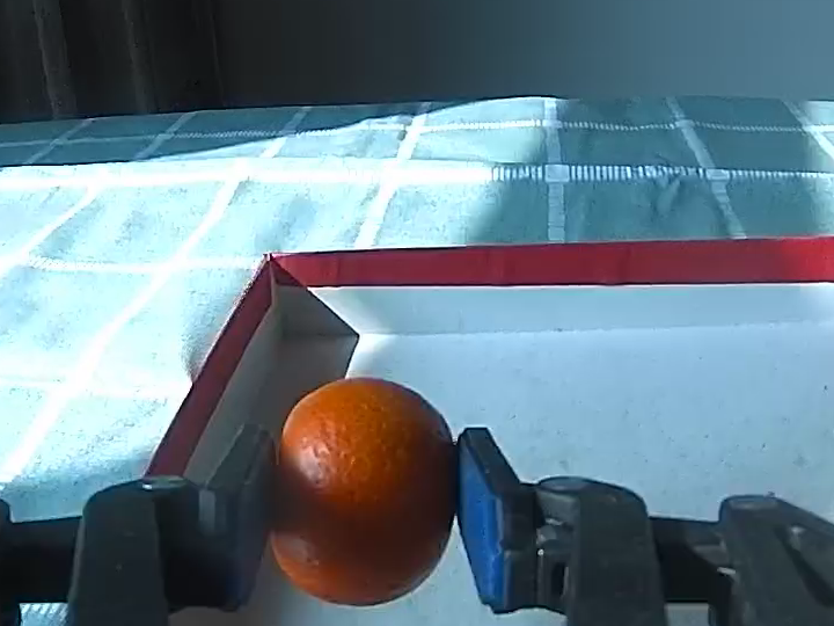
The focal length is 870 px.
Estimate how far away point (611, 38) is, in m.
1.111
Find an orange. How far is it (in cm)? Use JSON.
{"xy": [364, 455], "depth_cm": 13.3}
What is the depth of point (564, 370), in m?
0.299
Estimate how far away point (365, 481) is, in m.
0.132
